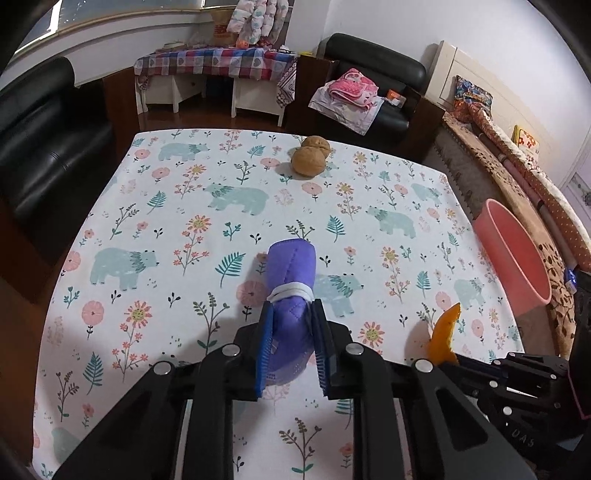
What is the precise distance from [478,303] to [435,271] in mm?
76

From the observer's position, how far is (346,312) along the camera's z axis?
0.165 m

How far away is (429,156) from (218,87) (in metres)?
1.776

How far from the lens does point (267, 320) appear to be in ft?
0.334

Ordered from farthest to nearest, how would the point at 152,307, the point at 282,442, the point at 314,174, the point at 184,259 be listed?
1. the point at 314,174
2. the point at 184,259
3. the point at 152,307
4. the point at 282,442

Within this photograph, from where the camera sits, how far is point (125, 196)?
18.8 centimetres

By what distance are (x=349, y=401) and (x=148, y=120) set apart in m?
2.004

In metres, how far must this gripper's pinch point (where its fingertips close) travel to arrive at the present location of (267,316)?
0.029

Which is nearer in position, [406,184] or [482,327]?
[482,327]

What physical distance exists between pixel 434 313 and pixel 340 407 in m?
0.125

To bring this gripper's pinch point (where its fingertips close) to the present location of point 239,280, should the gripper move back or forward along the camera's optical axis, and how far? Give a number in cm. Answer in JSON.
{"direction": "forward", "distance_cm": 3.4}

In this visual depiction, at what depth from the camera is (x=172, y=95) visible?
1277 mm

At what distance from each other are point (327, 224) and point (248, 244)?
3.11 inches

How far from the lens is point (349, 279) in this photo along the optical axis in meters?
0.184

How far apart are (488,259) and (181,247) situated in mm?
372

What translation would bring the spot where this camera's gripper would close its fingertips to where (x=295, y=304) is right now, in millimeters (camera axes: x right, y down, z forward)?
(1, -6, -11)

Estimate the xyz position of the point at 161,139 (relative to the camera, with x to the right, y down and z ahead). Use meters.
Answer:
(-0.180, -0.152, 0.247)

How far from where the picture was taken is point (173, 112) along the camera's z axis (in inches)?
54.69

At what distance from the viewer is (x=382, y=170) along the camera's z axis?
0.304 m

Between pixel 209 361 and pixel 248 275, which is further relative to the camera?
pixel 248 275

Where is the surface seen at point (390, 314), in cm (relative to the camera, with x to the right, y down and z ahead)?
(8.1, 5.3, 17.1)

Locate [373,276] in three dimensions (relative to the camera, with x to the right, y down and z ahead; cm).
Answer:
(7.0, 2.3, 19.1)

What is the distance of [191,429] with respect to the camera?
41 mm

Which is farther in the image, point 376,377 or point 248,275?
point 248,275

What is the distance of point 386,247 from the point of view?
216 millimetres

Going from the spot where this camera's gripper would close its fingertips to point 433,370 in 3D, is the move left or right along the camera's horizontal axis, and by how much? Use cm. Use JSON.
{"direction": "right", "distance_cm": 5.0}

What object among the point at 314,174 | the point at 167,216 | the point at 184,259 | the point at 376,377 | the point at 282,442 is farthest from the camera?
the point at 314,174
